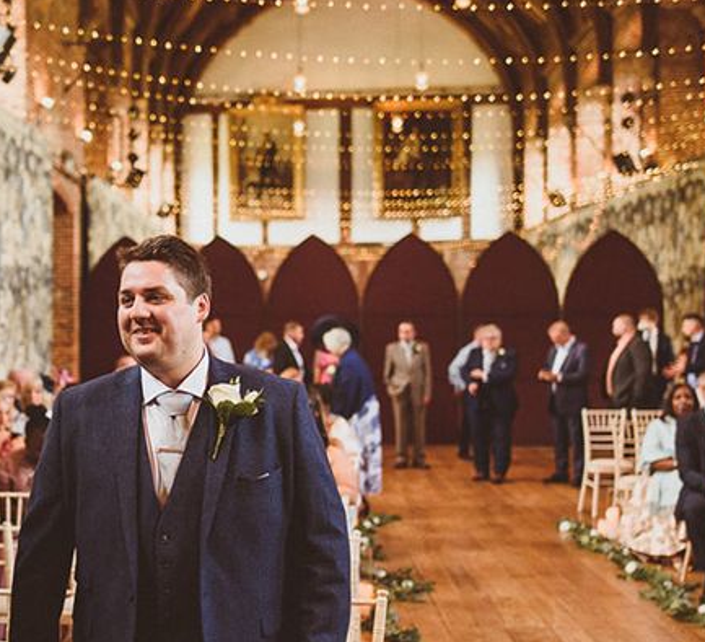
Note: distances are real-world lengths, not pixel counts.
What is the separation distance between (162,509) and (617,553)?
6.29 m

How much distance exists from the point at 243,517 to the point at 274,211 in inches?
841

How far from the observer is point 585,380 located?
37.4 feet

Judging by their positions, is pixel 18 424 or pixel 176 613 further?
pixel 18 424

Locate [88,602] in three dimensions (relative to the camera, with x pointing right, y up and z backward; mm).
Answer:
(-439, -468, -1983)

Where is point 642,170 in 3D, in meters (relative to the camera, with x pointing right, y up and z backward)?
(3.97, 2.06, -16.43)

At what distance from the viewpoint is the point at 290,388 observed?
2.11 metres

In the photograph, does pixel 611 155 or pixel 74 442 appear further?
pixel 611 155

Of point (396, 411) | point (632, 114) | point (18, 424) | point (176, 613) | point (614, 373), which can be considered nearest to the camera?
point (176, 613)

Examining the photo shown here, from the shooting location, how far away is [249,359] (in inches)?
396

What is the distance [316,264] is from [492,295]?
7.37 ft

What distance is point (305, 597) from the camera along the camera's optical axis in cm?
206

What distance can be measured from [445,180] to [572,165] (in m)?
3.43

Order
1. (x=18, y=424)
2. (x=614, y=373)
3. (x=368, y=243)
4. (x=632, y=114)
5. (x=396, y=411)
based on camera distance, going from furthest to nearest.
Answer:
(x=368, y=243)
(x=632, y=114)
(x=396, y=411)
(x=614, y=373)
(x=18, y=424)

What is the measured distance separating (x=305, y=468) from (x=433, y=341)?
1302cm

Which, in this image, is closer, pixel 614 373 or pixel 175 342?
pixel 175 342

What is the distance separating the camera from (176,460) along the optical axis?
6.73ft

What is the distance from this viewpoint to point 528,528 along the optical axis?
9.11 m

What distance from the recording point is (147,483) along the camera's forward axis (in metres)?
2.01

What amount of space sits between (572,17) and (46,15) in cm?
1074

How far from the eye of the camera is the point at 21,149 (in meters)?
11.4

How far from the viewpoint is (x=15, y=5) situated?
1179cm

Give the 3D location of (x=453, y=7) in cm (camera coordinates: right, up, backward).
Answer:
(193, 599, -2306)
